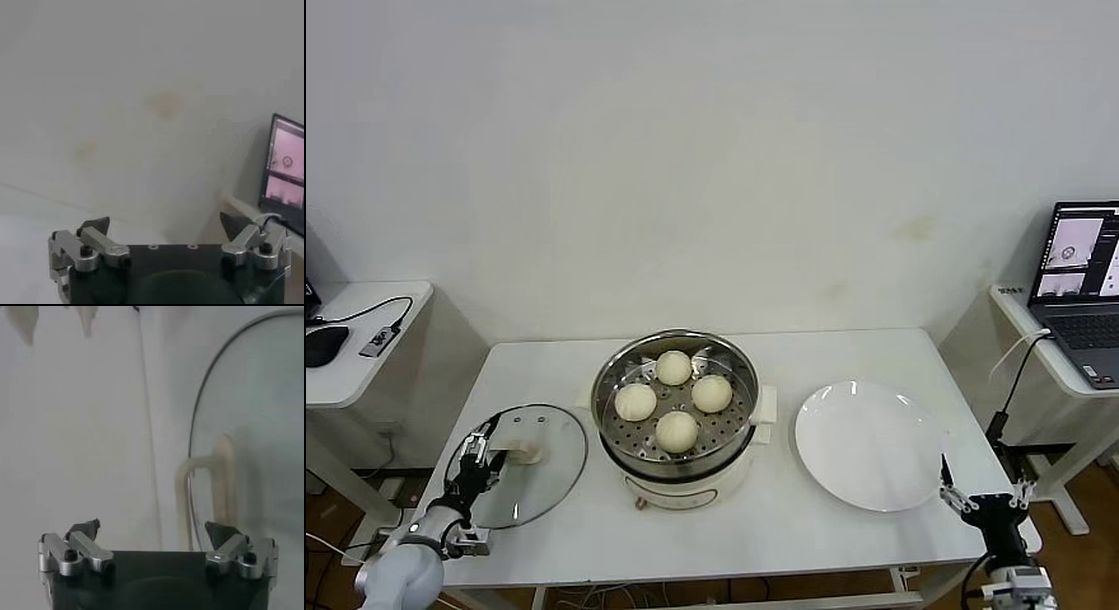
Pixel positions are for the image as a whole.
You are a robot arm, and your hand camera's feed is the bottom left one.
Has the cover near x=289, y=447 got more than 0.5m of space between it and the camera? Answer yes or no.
no
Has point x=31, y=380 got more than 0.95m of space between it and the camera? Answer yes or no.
no
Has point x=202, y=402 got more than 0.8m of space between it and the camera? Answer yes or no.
no
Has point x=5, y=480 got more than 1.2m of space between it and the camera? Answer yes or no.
no
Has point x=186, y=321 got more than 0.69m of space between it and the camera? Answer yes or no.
no
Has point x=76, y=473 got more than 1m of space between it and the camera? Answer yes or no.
no
